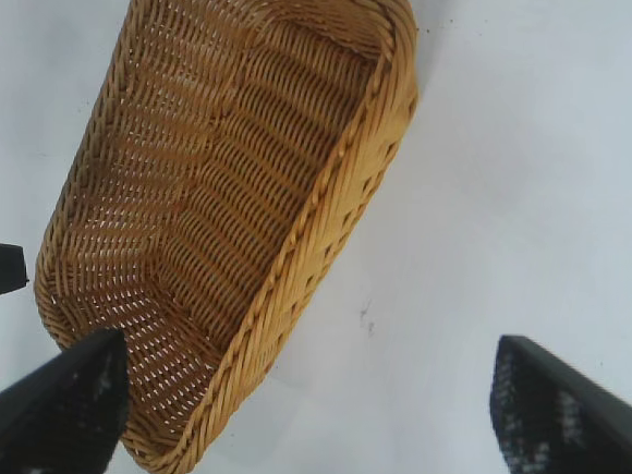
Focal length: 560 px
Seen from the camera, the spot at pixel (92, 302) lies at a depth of 37.7 cm.
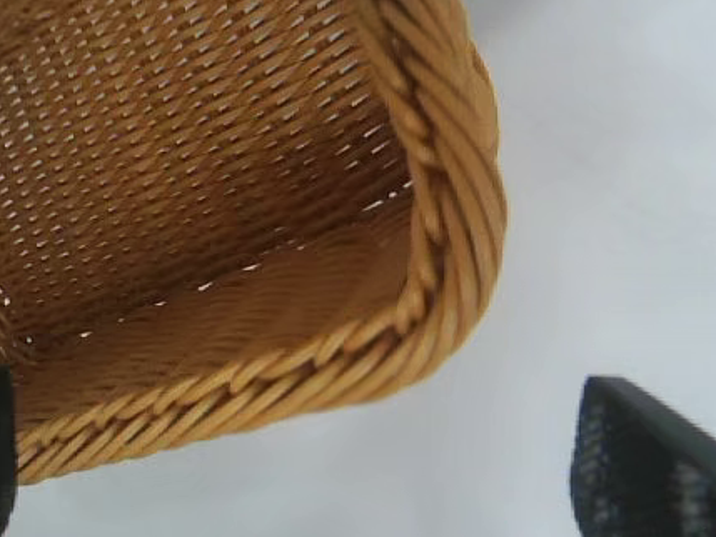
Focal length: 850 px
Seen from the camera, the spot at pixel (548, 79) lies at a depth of 28.7 cm.
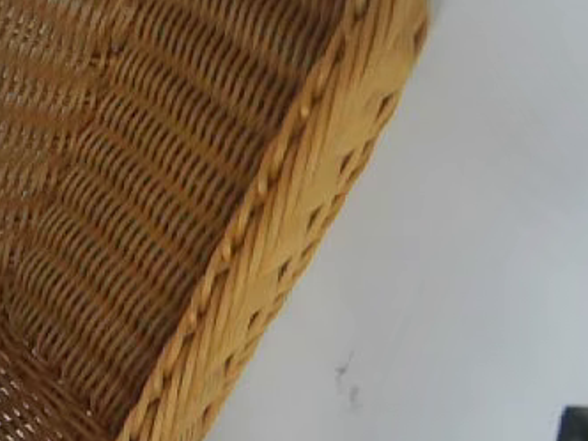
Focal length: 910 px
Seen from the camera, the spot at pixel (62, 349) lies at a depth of 38.7 cm.
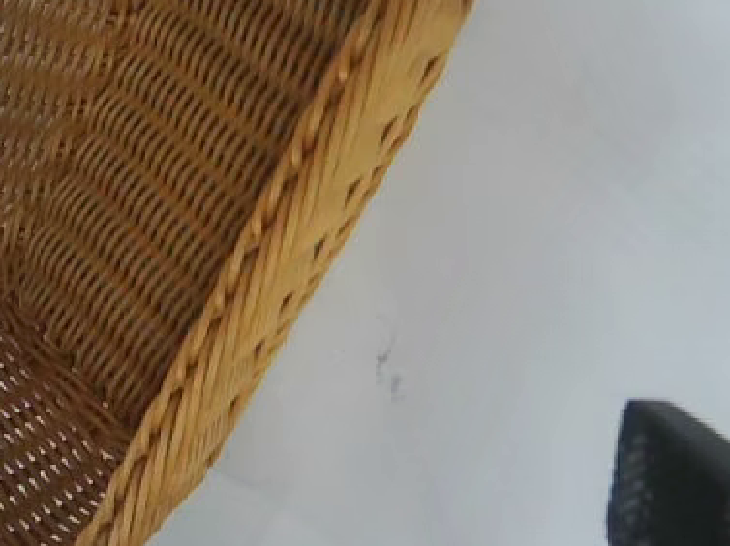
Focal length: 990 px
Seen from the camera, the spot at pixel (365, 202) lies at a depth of 31.5 cm.
